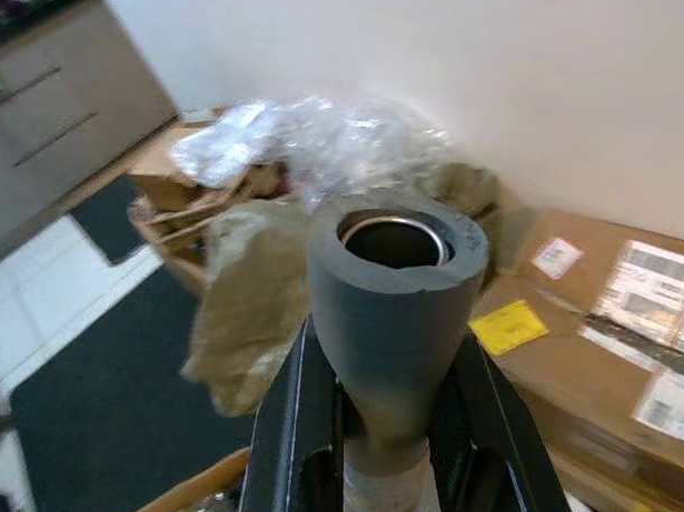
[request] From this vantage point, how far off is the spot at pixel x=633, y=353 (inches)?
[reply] I'd estimate 23.6 in.
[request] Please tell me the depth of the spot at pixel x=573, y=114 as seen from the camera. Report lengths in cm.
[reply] Estimated at 60.7 cm.
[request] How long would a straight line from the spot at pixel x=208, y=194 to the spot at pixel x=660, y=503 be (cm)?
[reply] About 94.5 cm.
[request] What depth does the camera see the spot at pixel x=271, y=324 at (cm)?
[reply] It's about 71.5 cm away.
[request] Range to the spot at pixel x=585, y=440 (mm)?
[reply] Roughly 582 mm from the viewpoint.
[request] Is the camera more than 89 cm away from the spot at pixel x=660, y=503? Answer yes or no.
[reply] No.
